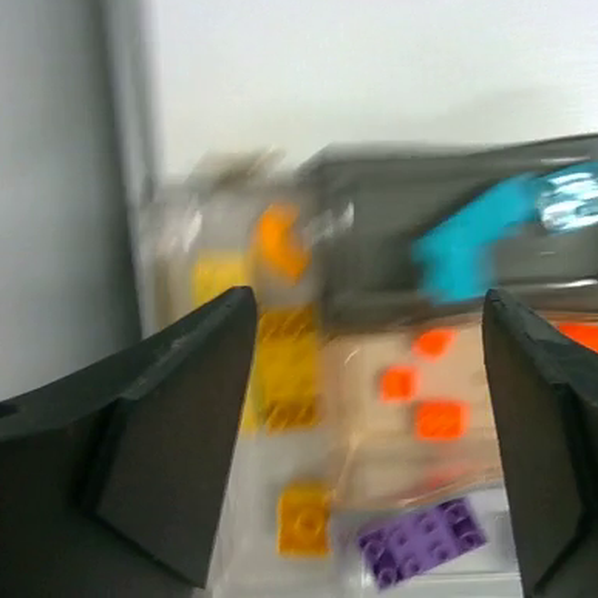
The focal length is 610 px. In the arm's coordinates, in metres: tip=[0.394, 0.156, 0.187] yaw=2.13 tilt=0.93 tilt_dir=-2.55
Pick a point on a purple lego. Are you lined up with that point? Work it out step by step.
Purple lego: pixel (402, 547)
Where the gripper would land if it went straight down: (396, 279)
Error right in the image ~ 0.003 m
Error up in the image ~ -0.137 m
Image right, in the arm's axes = (cos(yaw), sin(yaw)) = (cos(2.13), sin(2.13)) = (-0.531, 0.848)
Image up, in the arm's axes = (-sin(yaw), cos(yaw)) = (-0.848, -0.531)
Move = error right * image right + error up * image up = 0.003 * (-0.531, 0.848) + (-0.137) * (-0.848, -0.531) = (0.115, 0.075) m
New position = tip + move = (0.394, 0.156) + (0.115, 0.075) = (0.509, 0.231) m
Length of the move = sqrt(0.115**2 + 0.075**2) = 0.137 m
Lined up (within 0.02 m)? 0.137 >= 0.02, so no
